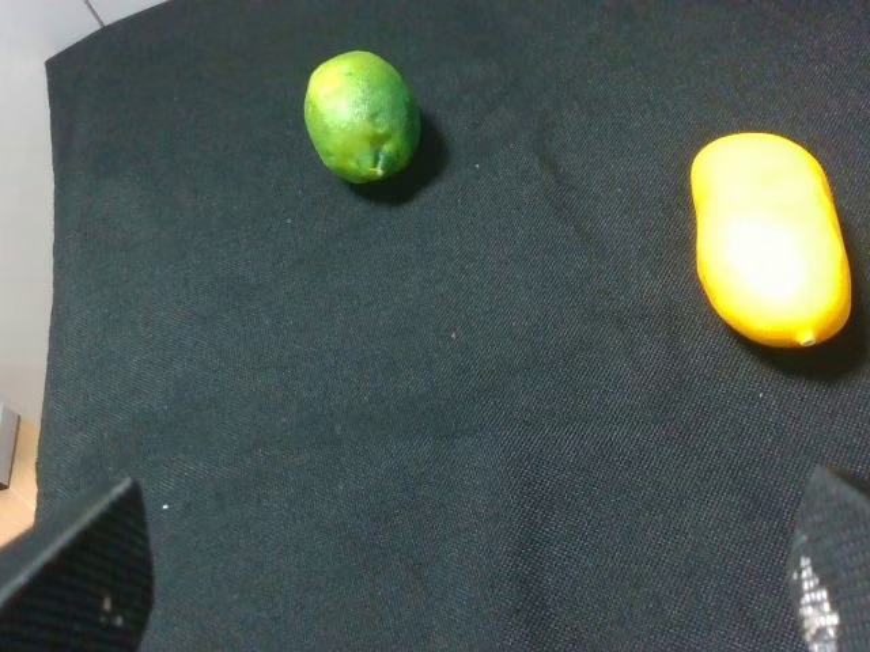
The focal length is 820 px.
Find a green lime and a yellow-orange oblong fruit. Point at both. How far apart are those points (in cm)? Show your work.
Green lime: at (360, 116), depth: about 34.9 cm
Yellow-orange oblong fruit: at (771, 237), depth: about 28.0 cm
Offset across the image: about 15.5 cm
Depth offset = 34.9 - 28.0 = 6.9 cm
Distance = sqrt(offset across the image^2 + depth offset^2) = sqrt(15.5^2 + 6.9^2) = 17.0 cm
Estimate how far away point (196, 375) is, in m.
0.359
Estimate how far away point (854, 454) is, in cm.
27.7
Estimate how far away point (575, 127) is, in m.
0.365
